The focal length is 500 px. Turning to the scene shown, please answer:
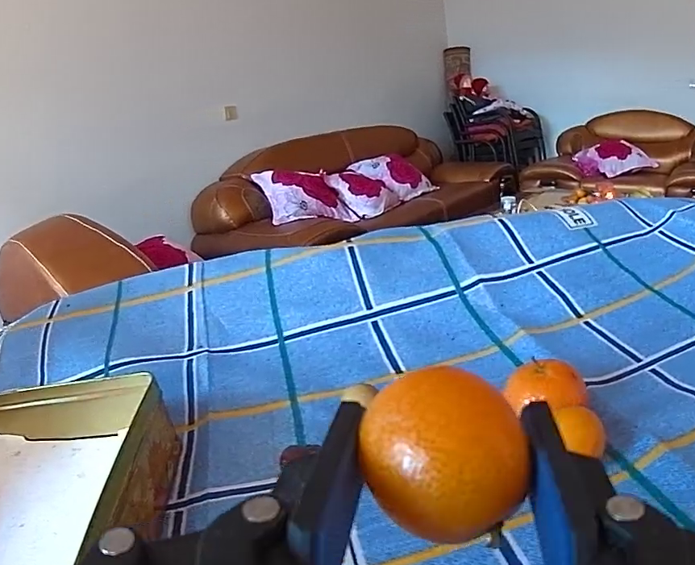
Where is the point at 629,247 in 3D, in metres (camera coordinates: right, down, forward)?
(0.274, -0.036, 0.426)

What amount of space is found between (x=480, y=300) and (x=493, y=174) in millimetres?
3212

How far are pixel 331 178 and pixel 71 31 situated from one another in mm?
1730

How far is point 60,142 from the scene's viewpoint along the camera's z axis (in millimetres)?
2152

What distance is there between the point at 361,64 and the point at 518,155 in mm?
1461

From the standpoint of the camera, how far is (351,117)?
3575 mm

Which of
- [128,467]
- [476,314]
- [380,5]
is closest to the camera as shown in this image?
[128,467]

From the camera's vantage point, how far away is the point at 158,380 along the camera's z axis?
36.8 centimetres

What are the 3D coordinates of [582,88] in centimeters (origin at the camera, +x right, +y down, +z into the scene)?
(195.7, -170.9, 366.7)

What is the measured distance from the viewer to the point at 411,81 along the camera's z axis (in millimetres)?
4022

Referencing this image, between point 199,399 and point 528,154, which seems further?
point 528,154

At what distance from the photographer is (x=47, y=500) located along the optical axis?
254 mm

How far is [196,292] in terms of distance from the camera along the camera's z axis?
445 mm

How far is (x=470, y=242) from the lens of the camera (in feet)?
1.50

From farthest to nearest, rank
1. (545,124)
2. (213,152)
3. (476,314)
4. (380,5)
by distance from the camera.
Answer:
(545,124), (380,5), (213,152), (476,314)

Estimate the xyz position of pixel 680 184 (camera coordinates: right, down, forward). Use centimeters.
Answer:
(212.6, -66.0, 262.9)

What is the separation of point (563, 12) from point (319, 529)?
180.86 inches

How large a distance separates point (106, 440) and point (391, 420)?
0.969 ft

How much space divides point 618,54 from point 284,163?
2.90m

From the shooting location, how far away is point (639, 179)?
2801mm

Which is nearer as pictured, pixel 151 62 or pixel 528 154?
pixel 151 62

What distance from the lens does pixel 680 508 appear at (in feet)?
0.56
